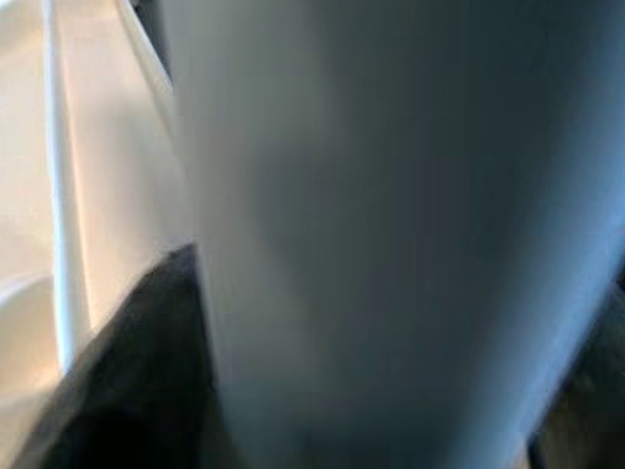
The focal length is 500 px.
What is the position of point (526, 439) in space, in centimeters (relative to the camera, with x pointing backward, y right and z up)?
(-6.6, 2.8, -2.7)

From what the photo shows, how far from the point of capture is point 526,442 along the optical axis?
2.58 inches

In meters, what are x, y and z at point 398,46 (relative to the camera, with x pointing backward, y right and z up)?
(-0.044, 0.008, 0.017)

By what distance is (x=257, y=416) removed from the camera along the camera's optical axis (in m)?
0.06

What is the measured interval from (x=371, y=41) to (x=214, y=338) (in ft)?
0.14

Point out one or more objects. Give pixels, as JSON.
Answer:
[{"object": "leg", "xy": [385, 203]}]

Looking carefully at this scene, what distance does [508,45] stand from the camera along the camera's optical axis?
4.6cm

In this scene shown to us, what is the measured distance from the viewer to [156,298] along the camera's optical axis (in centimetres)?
6.7

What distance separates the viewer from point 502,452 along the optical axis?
6.5 centimetres

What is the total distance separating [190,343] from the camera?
0.06 m

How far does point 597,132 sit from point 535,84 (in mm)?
16

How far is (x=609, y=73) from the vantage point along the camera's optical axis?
0.05 m

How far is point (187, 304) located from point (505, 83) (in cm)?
4.7

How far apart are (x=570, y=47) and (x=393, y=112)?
0.02 meters

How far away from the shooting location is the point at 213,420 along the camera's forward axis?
0.214 feet
